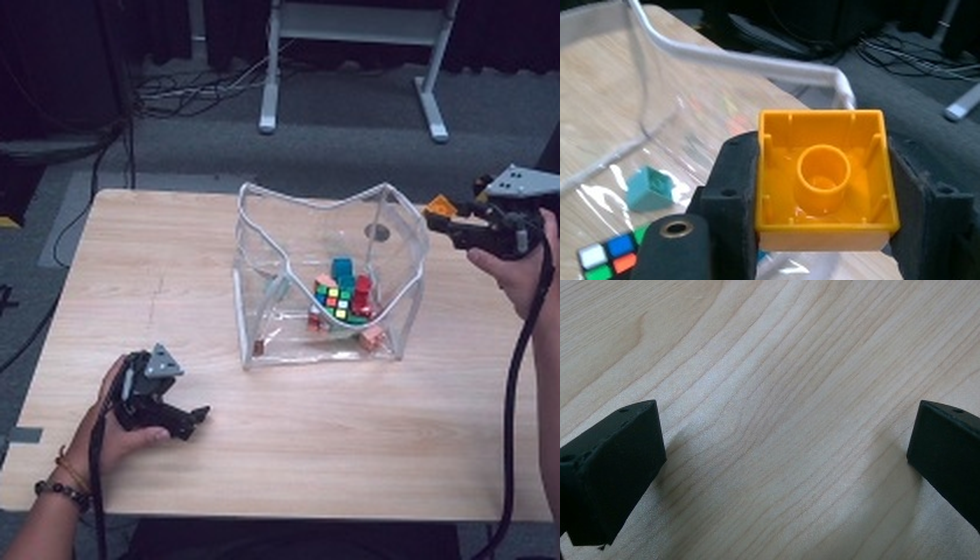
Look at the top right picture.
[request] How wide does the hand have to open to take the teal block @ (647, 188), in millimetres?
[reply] ~42 mm
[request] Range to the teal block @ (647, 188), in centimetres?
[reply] ~34.7 cm
